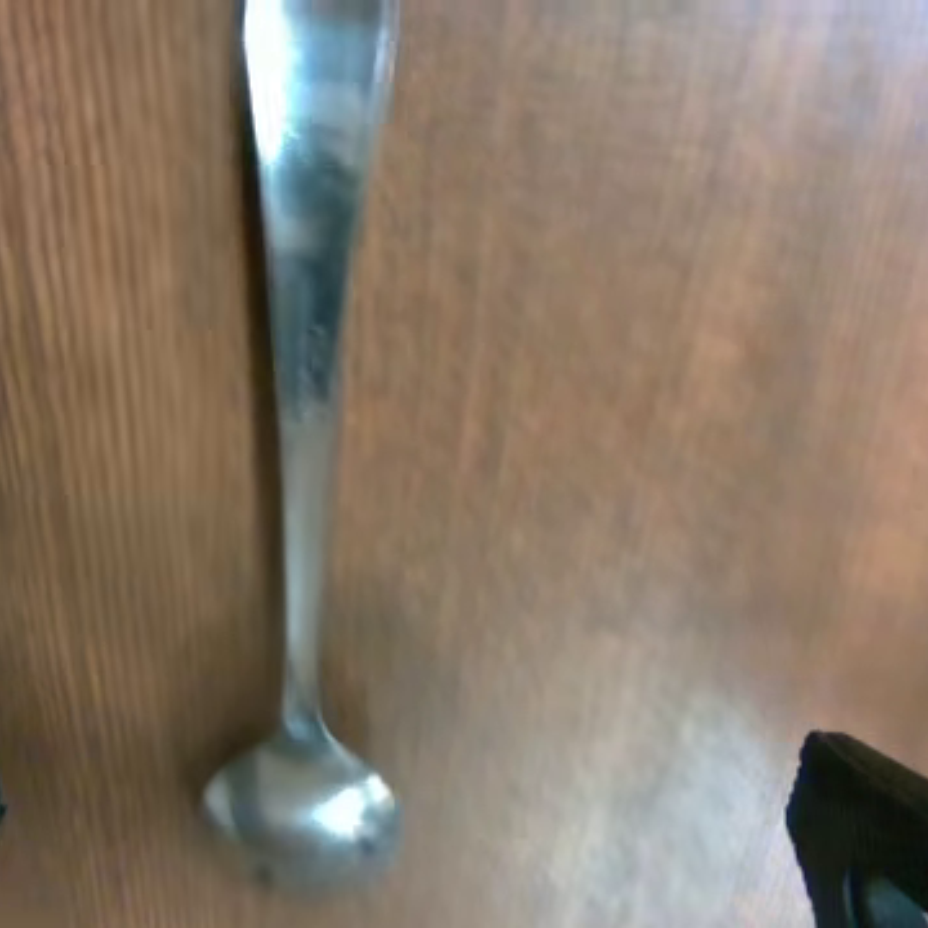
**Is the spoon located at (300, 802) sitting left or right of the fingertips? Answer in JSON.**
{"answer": "left"}

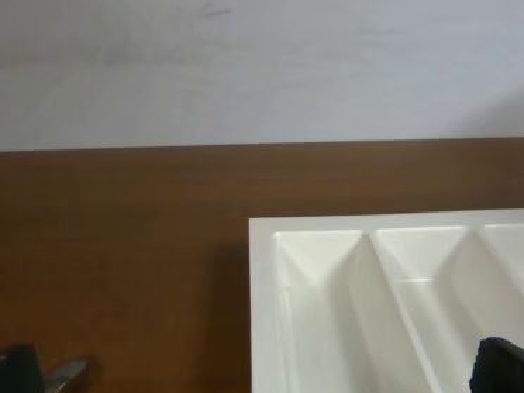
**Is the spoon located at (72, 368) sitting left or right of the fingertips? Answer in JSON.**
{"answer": "left"}

